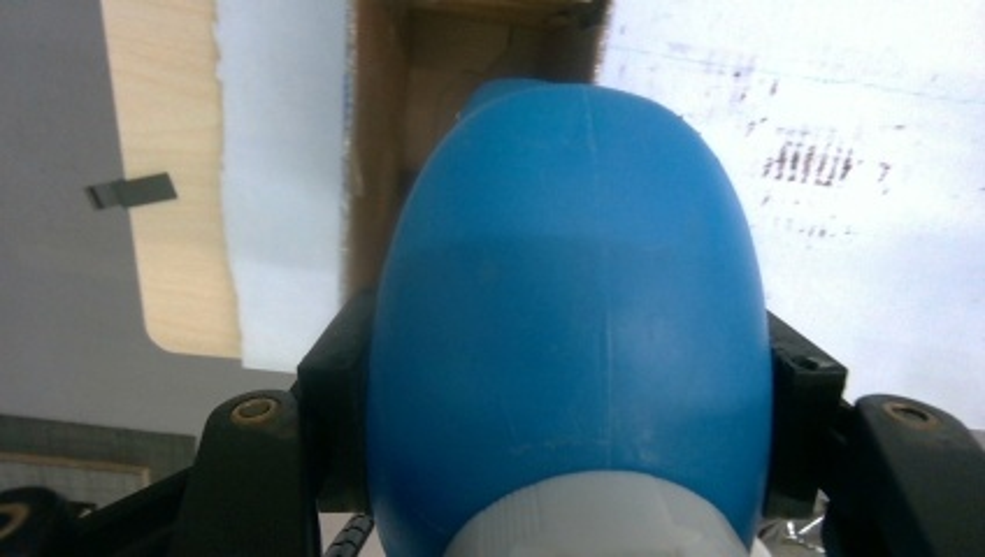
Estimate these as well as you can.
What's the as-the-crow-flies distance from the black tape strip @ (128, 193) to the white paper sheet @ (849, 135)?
57.2 centimetres
